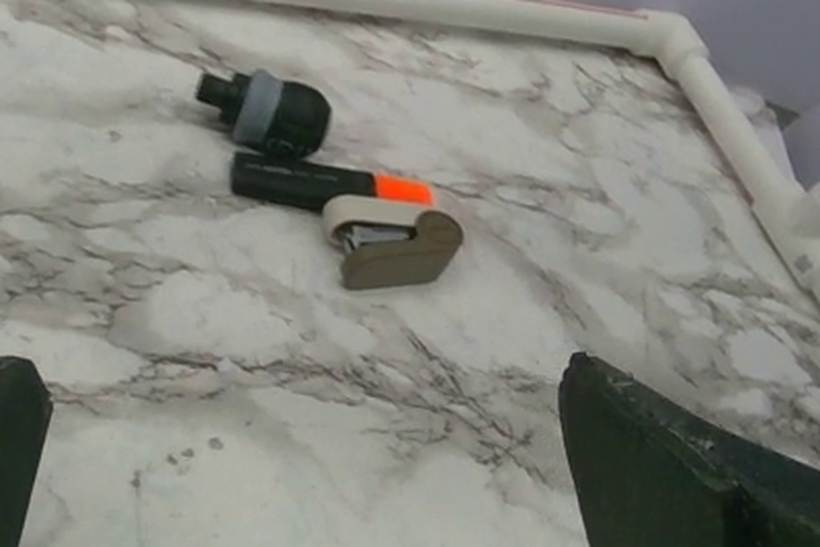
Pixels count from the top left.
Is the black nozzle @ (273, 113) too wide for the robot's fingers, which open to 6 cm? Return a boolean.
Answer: false
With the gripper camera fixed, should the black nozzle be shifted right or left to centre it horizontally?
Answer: right
